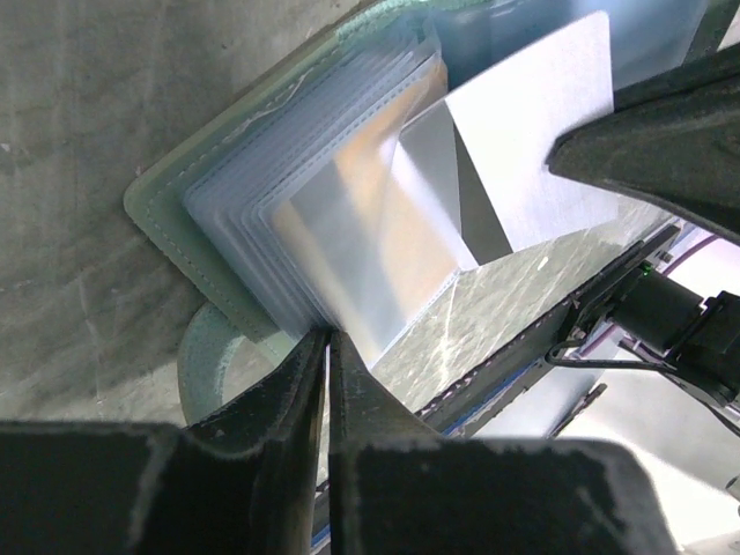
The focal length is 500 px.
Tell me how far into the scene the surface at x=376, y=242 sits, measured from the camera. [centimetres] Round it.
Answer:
~13 centimetres
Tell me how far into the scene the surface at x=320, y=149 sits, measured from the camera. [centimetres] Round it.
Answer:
~10 centimetres
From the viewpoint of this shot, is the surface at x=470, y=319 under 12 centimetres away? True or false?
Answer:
false
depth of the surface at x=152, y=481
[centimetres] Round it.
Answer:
~3 centimetres
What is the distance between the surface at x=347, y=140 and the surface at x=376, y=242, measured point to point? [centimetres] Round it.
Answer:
~3 centimetres
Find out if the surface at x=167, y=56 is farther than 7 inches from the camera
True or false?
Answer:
false
